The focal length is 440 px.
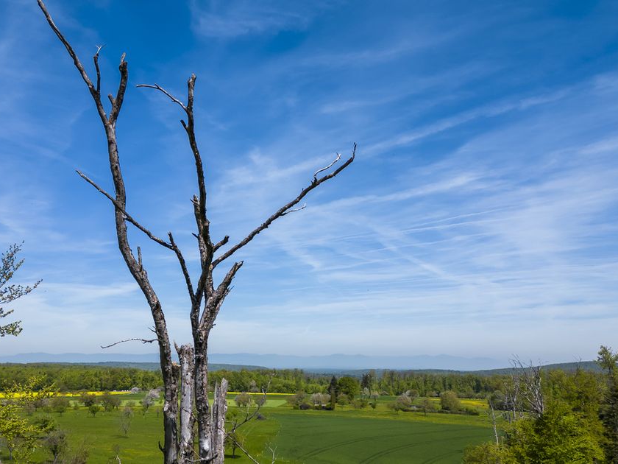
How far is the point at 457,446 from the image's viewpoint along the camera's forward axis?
59.3m

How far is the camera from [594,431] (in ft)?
116

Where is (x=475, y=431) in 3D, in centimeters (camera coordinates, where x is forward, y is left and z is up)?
(7225, -2715, -3253)

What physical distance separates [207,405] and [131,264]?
1.40 meters

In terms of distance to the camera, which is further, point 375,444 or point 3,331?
point 375,444

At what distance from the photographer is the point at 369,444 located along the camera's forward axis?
60.7 m

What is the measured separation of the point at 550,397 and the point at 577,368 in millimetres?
8840

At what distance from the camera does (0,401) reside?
1474cm

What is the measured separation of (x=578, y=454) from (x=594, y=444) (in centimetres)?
652

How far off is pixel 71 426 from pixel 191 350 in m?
74.7

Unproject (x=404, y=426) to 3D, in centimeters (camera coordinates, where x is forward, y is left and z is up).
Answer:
(7681, -1652, -3391)

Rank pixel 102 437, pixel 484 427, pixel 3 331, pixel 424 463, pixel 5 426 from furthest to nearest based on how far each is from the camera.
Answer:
pixel 484 427 > pixel 102 437 > pixel 424 463 > pixel 3 331 > pixel 5 426

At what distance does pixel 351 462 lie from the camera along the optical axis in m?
49.9

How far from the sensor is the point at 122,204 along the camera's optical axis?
12.4 ft

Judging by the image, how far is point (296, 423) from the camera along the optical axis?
78.1 m

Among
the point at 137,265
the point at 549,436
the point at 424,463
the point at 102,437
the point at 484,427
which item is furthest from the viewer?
the point at 484,427

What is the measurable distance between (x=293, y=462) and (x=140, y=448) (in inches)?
786

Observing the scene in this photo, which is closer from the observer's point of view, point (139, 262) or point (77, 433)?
point (139, 262)

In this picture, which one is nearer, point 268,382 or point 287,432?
point 268,382

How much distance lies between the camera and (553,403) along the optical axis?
2446 cm

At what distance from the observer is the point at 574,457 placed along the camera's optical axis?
22.3 metres

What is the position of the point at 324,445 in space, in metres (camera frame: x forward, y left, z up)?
(58.70, -1.95, -28.56)

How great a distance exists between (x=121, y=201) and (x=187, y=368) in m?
1.58
